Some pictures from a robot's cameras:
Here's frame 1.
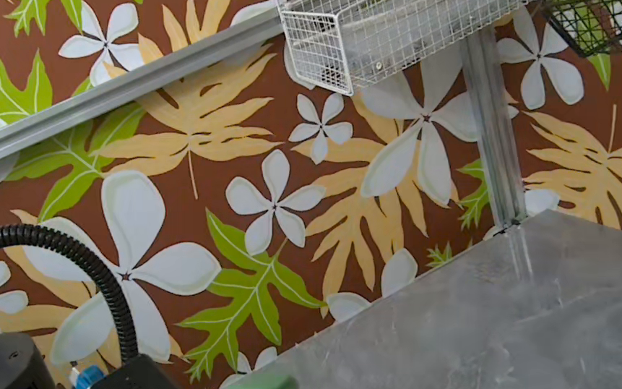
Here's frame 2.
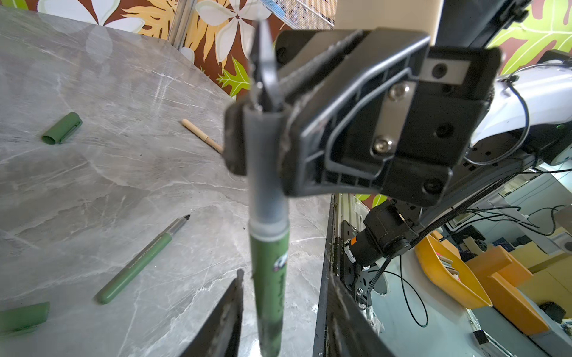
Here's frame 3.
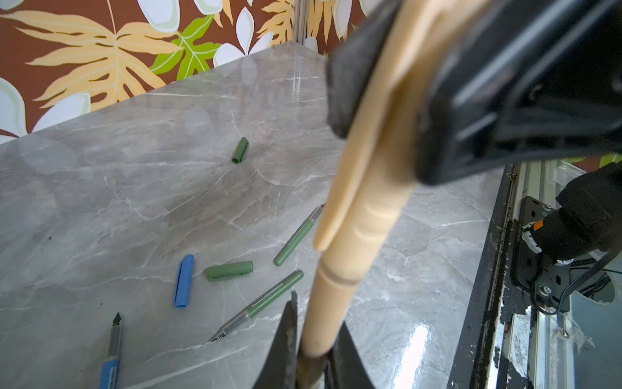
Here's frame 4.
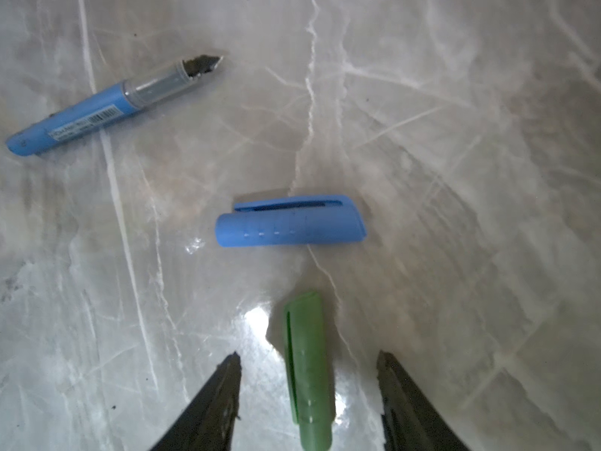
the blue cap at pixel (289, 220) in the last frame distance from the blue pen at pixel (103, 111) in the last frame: 10 centimetres
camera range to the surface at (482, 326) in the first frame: 62 centimetres
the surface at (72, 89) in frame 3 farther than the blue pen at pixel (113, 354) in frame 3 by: 17 centimetres
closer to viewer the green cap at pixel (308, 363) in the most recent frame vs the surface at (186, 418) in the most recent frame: the surface at (186, 418) in the most recent frame
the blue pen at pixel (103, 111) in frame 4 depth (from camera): 11 centimetres
